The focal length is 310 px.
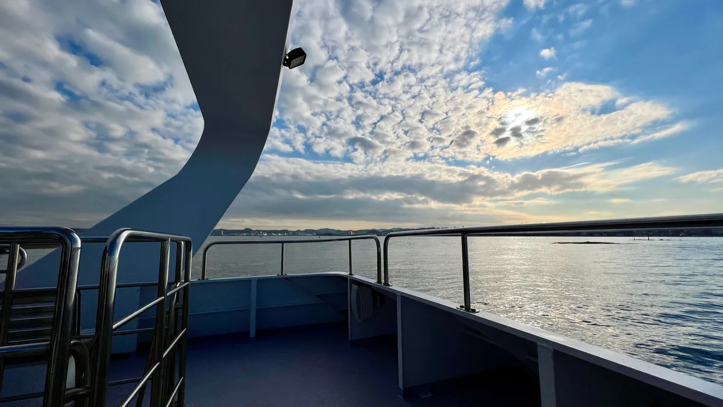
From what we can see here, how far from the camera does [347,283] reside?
10.9ft

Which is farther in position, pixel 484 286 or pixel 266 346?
pixel 484 286

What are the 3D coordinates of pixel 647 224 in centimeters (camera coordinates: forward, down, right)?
(88, 6, 82)

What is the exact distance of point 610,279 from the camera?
12.3 metres

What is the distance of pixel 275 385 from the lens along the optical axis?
2.11m

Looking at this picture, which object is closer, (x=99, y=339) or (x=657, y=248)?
(x=99, y=339)

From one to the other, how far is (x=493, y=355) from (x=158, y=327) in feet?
6.78

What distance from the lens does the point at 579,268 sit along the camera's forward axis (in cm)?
1541

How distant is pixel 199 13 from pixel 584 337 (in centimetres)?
774

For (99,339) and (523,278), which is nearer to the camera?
(99,339)

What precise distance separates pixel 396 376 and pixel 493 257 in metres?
22.1

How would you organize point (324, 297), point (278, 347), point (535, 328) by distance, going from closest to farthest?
point (535, 328) < point (278, 347) < point (324, 297)

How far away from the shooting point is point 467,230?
1.63 metres

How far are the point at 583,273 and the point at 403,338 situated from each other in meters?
15.8

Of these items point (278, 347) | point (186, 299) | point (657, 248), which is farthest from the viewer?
point (657, 248)

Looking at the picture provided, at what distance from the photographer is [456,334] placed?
2053 mm

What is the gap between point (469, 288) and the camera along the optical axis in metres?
1.62

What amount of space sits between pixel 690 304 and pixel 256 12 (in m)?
12.0

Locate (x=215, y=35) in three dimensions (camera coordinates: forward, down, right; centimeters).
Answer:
(170, -93, -81)

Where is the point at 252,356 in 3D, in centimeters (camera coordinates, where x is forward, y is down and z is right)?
(265, 132, -94)

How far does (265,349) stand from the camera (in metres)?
2.82

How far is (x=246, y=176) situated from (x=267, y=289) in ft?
4.16

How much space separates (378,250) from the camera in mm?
2691
